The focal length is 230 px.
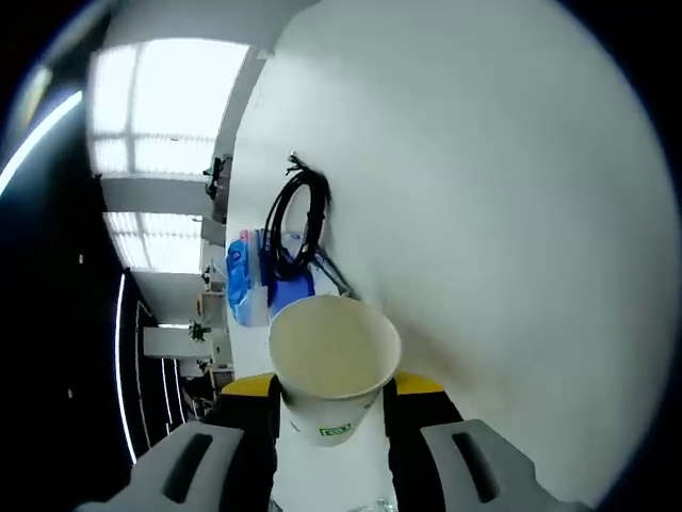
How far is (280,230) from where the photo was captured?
12.78 inches

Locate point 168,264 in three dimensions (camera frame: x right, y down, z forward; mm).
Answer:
(-3733, -123, 3901)

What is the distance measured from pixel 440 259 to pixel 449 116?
0.321ft

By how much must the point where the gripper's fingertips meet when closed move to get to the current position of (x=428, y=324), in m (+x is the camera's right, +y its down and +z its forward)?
(0.058, -0.016, 0.004)

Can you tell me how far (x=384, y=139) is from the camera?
0.163 metres

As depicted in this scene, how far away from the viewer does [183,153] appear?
1914mm

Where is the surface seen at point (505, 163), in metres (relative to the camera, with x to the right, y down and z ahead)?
(0.089, -0.057, 0.086)

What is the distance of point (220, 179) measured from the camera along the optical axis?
6.624 ft

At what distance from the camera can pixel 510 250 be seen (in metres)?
0.087

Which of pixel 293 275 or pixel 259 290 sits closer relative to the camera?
pixel 293 275

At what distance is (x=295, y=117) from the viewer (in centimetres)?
34.8

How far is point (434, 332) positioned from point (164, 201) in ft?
11.927

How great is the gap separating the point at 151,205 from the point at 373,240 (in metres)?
3.736

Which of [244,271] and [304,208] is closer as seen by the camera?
[304,208]

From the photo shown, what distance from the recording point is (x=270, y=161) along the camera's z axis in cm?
45.8

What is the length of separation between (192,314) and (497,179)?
265.32 inches

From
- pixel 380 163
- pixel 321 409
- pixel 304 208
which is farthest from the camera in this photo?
pixel 304 208

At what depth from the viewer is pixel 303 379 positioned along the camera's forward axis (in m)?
0.085

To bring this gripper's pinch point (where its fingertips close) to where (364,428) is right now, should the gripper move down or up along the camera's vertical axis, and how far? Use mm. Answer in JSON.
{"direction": "down", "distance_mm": 92}

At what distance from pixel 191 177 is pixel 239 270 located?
287.3 cm

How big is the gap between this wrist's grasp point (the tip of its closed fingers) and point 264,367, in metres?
0.354

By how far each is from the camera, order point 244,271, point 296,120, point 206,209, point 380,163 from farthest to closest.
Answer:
point 206,209, point 296,120, point 244,271, point 380,163

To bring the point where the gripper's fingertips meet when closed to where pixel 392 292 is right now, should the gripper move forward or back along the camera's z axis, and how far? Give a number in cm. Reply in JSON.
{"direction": "forward", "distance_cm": 3.0}

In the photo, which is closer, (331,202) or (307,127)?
(331,202)

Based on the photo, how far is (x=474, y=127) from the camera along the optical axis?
97 millimetres

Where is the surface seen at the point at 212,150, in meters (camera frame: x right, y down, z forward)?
(-1.466, -1.376, 2.039)
